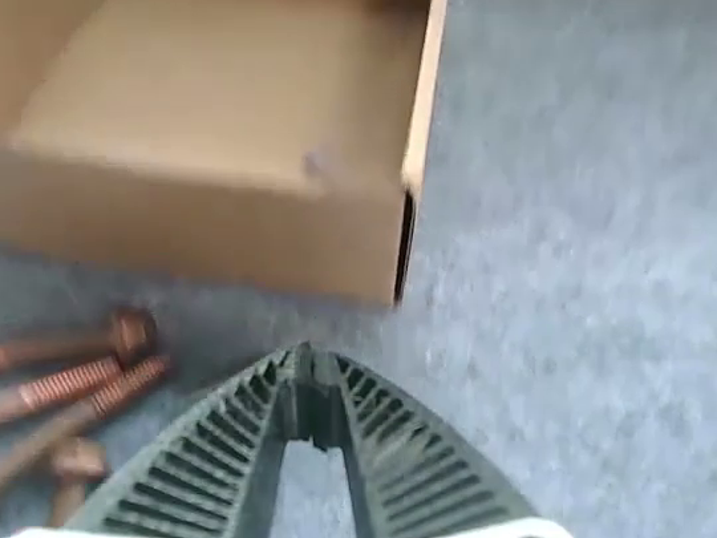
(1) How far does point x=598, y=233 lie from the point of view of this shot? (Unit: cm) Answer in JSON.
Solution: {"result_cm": 23.8}
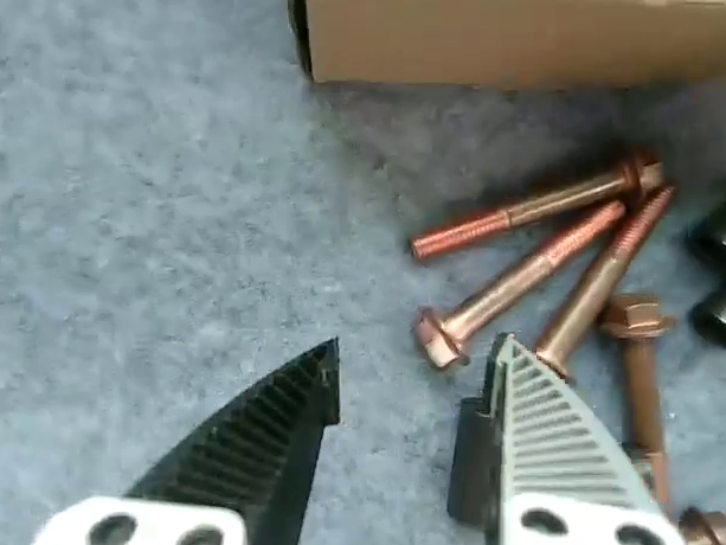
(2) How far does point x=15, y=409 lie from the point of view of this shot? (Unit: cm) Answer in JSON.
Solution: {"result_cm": 15.5}
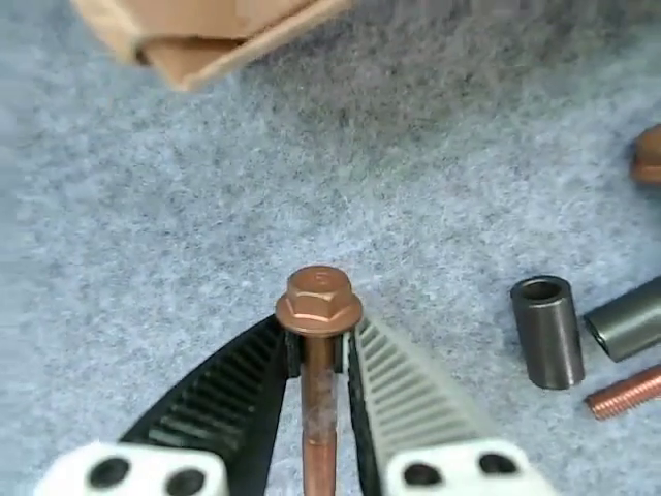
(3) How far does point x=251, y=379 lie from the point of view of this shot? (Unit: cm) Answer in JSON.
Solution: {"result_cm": 9.6}
